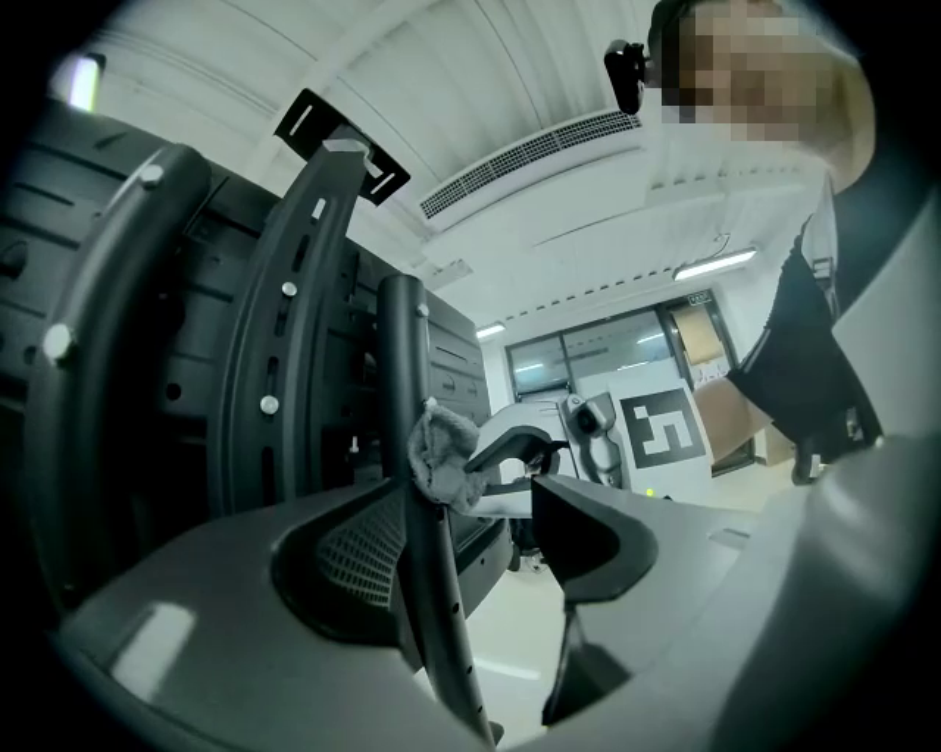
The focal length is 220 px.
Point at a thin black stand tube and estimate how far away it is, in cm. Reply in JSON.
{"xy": [430, 576], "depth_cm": 14.0}
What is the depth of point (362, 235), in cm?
156.6
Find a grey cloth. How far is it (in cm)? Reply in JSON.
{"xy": [443, 442], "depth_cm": 14.4}
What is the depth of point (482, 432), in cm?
17.4
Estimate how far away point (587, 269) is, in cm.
244.1
